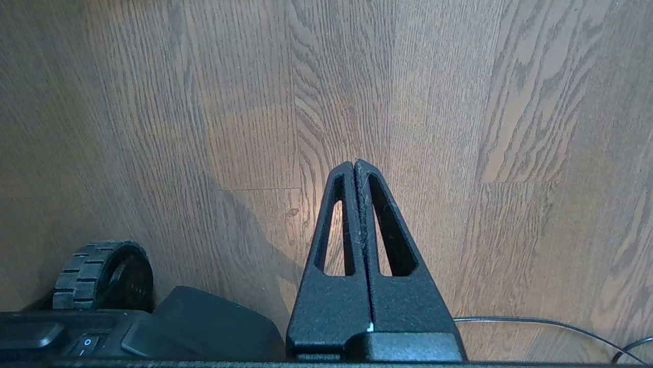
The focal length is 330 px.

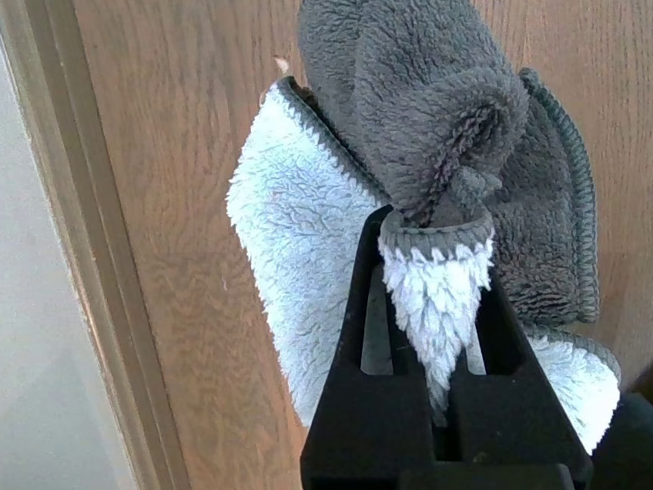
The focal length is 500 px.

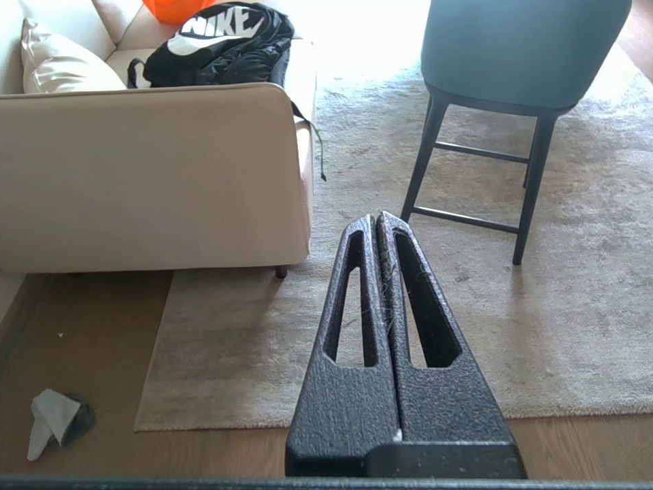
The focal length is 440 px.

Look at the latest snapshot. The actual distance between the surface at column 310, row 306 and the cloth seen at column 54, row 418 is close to twenty-seven inches.
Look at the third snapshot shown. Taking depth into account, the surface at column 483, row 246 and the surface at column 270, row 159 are thirty-one inches apart.
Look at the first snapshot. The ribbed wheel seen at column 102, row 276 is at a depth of seventeen inches.
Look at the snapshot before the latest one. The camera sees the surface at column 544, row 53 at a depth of sixteen inches.
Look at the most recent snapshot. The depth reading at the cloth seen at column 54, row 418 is forty-one inches.
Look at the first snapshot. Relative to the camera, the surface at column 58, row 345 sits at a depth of thirteen inches.
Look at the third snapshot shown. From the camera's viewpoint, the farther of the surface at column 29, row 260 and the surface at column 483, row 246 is the surface at column 483, row 246.
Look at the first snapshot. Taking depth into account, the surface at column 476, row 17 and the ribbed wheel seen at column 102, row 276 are twenty-two inches apart.
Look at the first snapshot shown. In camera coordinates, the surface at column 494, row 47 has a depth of fifteen inches.
